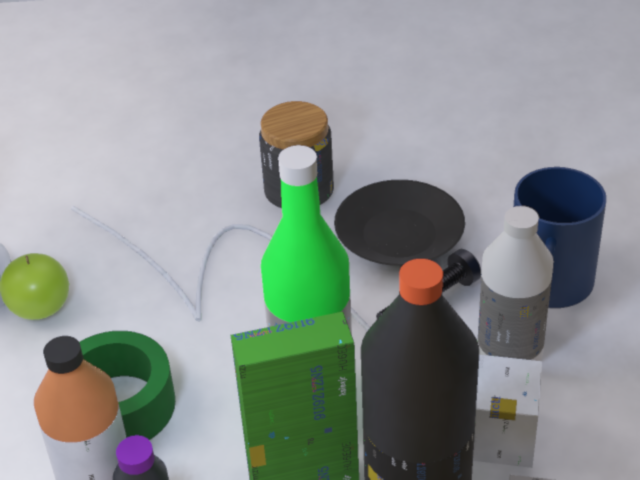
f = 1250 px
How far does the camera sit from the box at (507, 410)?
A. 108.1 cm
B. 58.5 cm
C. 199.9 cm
A.
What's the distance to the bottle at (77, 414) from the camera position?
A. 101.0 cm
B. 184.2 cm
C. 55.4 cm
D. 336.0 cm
A.
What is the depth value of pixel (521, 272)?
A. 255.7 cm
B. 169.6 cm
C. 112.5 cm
C.
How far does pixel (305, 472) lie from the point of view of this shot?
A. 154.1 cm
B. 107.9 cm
B.
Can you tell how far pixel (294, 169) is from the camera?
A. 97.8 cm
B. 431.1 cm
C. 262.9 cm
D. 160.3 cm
A.
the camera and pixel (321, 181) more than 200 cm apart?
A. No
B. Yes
A.
